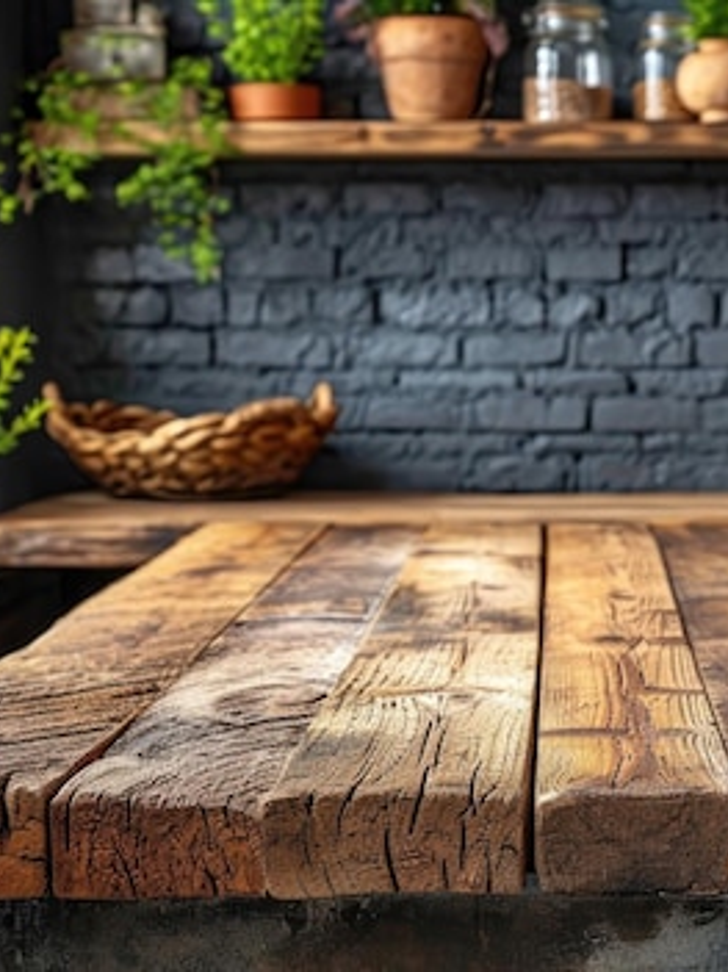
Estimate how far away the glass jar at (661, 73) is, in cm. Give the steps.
Opposite edges: (661, 11), (661, 121)
True span: about 20.6 cm
Span in pixels = 121 - 11 = 110 px
Focal length: about 1880 px
Depth = focal length * true span / span in pixels = 1880 * 20.6 / 110 = 352.1 cm
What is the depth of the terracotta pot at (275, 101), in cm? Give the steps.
Opposite edges: (229, 101), (321, 101)
True span: about 17.2 cm
Span in pixels = 321 - 229 = 92 px
Depth = focal length * true span / span in pixels = 1880 * 17.2 / 92 = 351.5 cm
